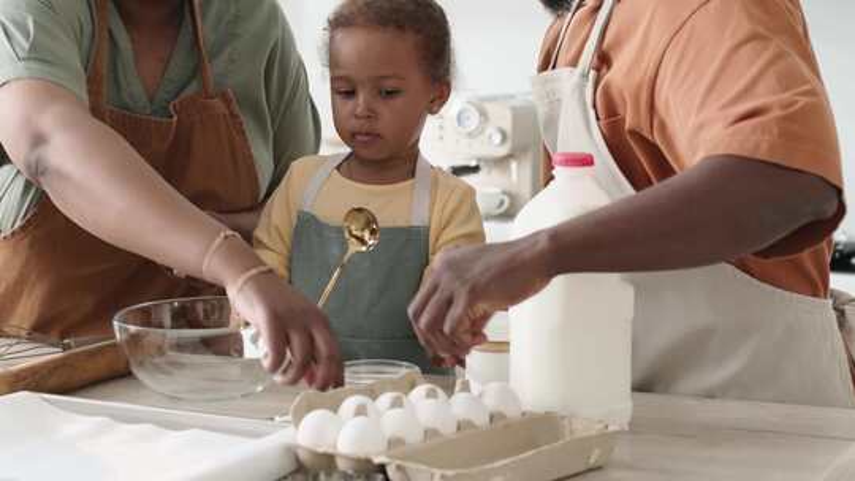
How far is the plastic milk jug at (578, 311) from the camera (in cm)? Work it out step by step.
Edges: (573, 151), (570, 414)
Physical size ≈ 25.1 cm
Size in pixels = √((573 - 570)² + (414 - 151)²) = 263 px
Focal length ≈ 1810 px
Depth = focal length × physical size / size in pixels = 1810 × 25.1 / 263 = 172.7 cm
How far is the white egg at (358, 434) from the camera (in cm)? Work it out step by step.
Edges: (336, 440), (387, 440)
Physical size ≈ 4.3 cm
Size in pixels = 387 - 336 = 51 px
Depth = focal length × physical size / size in pixels = 1810 × 4.3 / 51 = 152.6 cm
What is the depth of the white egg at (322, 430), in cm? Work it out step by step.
Edges: (298, 423), (338, 434)
Physical size ≈ 3.5 cm
Size in pixels = √((338 - 298)² + (434 - 423)²) = 41 px
Depth = focal length × physical size / size in pixels = 1810 × 3.5 / 41 = 154.5 cm
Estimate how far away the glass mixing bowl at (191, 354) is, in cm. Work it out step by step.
Edges: (113, 318), (272, 382)
Physical size ≈ 17.6 cm
Size in pixels = √((272 - 113)² + (382 - 318)²) = 171 px
Depth = focal length × physical size / size in pixels = 1810 × 17.6 / 171 = 186.3 cm
